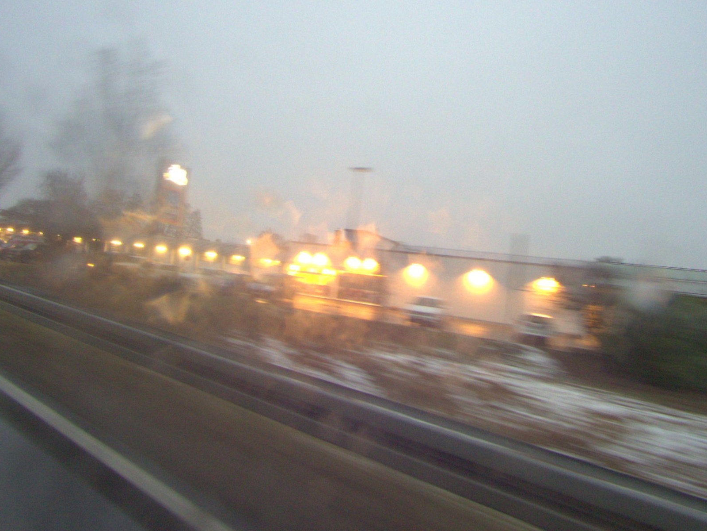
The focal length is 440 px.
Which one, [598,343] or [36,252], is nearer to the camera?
[36,252]

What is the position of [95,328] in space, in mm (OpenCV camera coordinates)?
(-2592, 613, 4500)

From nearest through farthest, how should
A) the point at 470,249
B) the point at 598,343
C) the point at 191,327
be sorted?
1. the point at 191,327
2. the point at 598,343
3. the point at 470,249

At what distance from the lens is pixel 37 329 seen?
6.15m

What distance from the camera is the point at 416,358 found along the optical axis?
16344 mm

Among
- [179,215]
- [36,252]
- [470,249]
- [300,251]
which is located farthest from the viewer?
[300,251]

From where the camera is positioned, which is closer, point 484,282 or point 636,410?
point 636,410

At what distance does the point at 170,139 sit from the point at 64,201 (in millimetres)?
2990

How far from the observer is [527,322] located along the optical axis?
70.3ft

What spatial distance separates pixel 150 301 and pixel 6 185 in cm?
1137

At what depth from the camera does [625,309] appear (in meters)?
17.2

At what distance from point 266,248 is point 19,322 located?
168 ft

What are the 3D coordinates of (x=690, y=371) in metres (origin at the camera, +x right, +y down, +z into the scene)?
(12.68, 3.82, 15.72)

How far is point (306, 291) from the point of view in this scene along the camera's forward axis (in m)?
39.8

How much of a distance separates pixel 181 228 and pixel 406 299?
17.6 meters

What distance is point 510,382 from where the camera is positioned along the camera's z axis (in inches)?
560

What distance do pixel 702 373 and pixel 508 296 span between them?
16123mm

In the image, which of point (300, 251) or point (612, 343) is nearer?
point (612, 343)

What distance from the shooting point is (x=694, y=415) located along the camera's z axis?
1275cm

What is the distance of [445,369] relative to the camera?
48.7 ft

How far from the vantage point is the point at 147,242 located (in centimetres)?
1327

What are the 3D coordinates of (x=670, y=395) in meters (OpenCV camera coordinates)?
(11.83, 4.64, 15.58)

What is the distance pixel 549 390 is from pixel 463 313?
19775 millimetres
